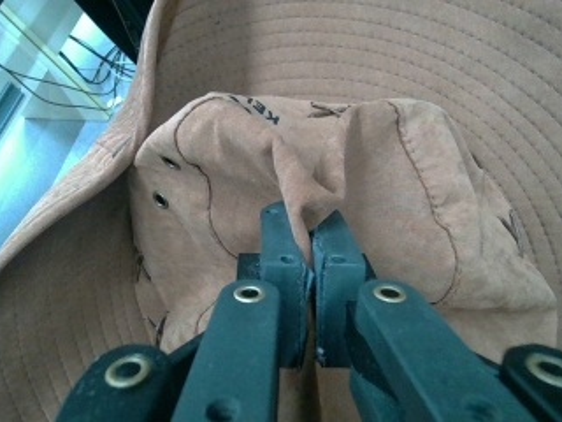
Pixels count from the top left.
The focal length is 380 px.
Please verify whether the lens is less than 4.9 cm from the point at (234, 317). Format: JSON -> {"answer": false}
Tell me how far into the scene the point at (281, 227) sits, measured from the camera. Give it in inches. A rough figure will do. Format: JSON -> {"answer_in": 4}
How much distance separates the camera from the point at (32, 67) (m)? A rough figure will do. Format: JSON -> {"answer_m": 1.26}
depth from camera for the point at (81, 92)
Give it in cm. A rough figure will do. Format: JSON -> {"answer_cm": 145}
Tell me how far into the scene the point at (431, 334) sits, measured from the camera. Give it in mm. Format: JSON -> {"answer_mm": 63}
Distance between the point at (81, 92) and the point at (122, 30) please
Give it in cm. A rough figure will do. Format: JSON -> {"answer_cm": 38}
